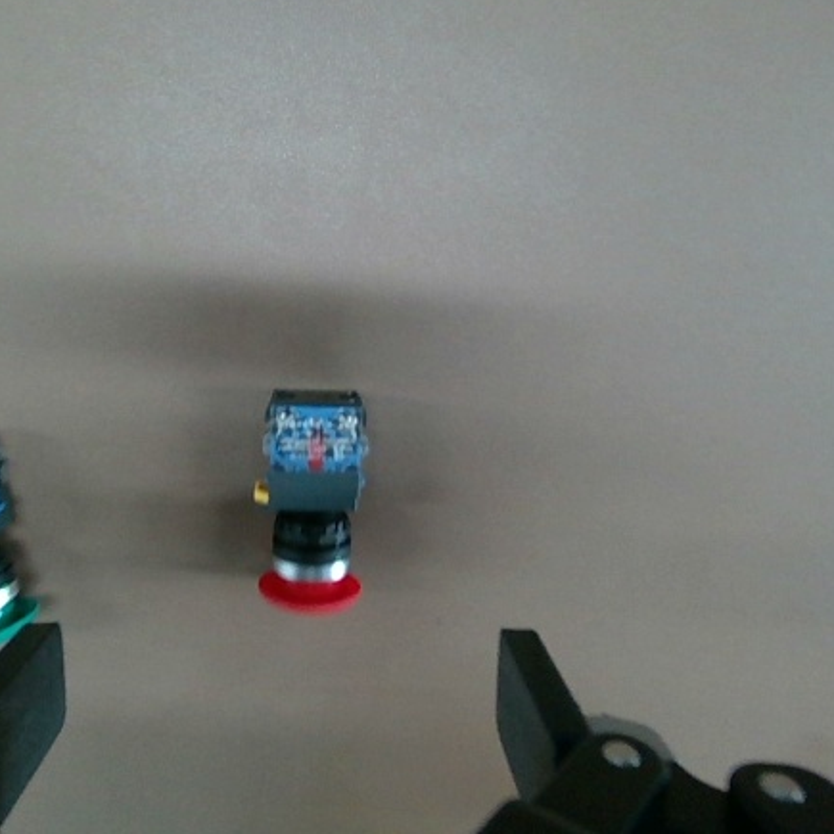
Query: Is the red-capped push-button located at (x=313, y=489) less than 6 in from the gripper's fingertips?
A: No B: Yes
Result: B
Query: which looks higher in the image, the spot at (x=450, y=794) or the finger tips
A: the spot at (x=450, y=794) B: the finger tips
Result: B
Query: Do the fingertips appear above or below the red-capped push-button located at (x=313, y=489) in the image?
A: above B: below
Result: B
